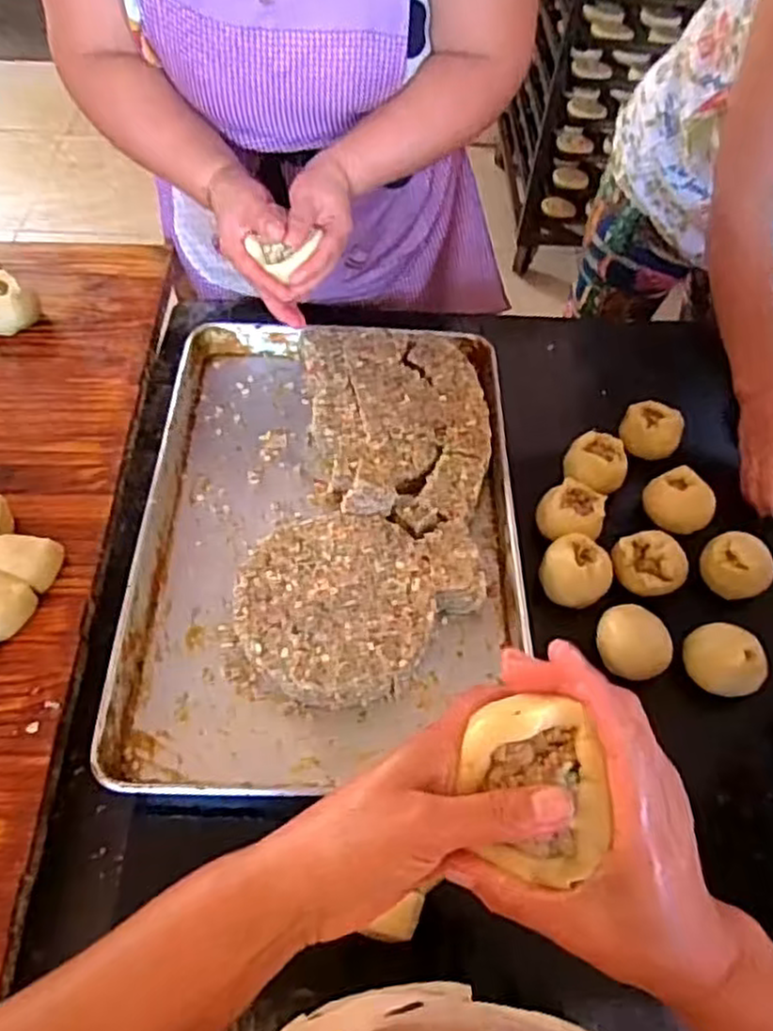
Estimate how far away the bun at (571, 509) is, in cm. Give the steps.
Endpoints: (535, 511), (605, 511)
Actual size: about 7.9 cm
Apparent size = 605 - 535 = 70 px
Focal length: about 720 px
Depth = focal length * actual size / apparent size = 720 * 7.9 / 70 = 81.3 cm
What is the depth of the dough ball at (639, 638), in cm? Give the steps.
Endpoints: (595, 643), (672, 643)
Actual size: about 7.9 cm
Apparent size = 672 - 595 = 77 px
Depth = focal length * actual size / apparent size = 720 * 7.9 / 77 = 73.9 cm
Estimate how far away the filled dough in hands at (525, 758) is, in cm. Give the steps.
Endpoints: (535, 693), (535, 885)
Actual size: about 8.2 cm
Apparent size = 885 - 693 = 192 px
Depth = focal length * actual size / apparent size = 720 * 8.2 / 192 = 30.7 cm
